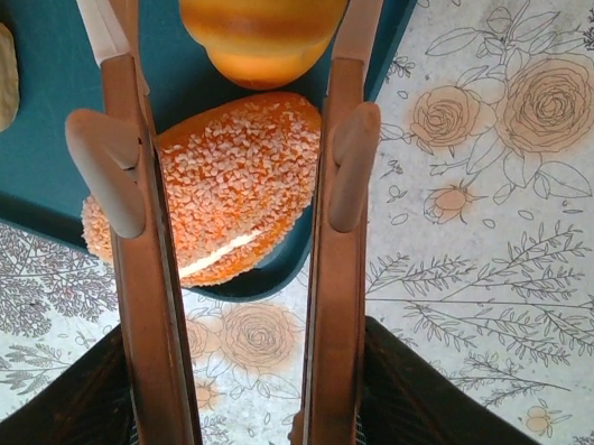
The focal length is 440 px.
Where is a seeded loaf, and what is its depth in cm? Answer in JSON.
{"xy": [239, 161], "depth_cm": 15.0}
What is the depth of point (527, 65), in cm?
17.5
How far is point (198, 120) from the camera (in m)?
0.163
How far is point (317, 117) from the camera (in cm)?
16.8
